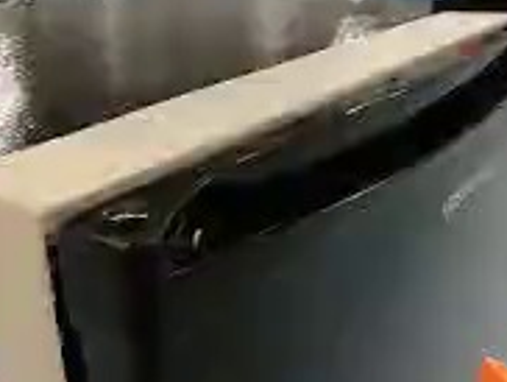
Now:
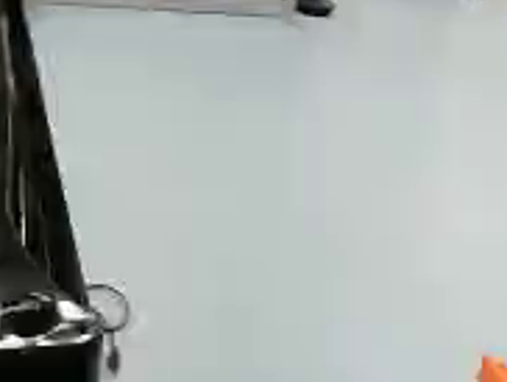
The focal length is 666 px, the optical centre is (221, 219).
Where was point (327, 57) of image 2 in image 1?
out of view
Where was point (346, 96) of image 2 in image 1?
out of view
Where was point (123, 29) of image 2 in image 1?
hidden
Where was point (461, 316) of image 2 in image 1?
out of view
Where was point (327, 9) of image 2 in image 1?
out of view
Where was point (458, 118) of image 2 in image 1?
out of view
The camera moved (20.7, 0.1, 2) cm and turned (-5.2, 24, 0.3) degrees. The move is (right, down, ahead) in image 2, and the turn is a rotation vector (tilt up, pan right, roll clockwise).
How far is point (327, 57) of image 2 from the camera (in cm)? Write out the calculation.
Match in image 1: out of view, so can't triangulate
Estimated depth ≈ 379.7 cm
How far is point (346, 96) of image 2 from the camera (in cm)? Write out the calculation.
Match in image 1: out of view, so can't triangulate
Estimated depth ≈ 320.3 cm
